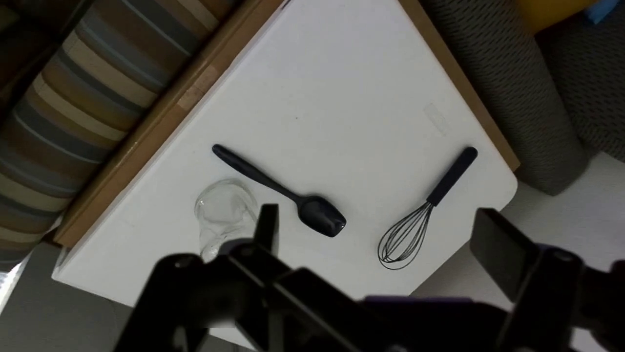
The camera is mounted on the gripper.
<question>Is the separation between the jar located at column 225, row 210 and the camera under 200 millimeters? Yes or no?</question>
<answer>no</answer>
<question>Give the depth of the spot at column 347, row 282 relative to the camera.</question>
<answer>The spot at column 347, row 282 sits about 715 millimeters away.</answer>
<question>Looking at this photo, what's the depth of the spot at column 516, row 102?</question>
<answer>696 millimeters, roughly.</answer>
<question>Let me know the depth of the spot at column 144, row 18.</question>
<answer>It's about 434 millimeters away.</answer>
<question>Please compare the spot at column 580, row 215 and the spot at column 385, row 224 and say which is nearer to the camera.</question>
<answer>The nearer one is the spot at column 385, row 224.</answer>
<question>As seen in the photo, which lies farther from the camera: the spot at column 68, row 120 or the spot at column 560, row 211?</question>
<answer>the spot at column 560, row 211</answer>
<question>how far away is the spot at column 144, row 18 from the jar located at column 225, row 210</question>
<answer>Close to 254 millimeters.</answer>
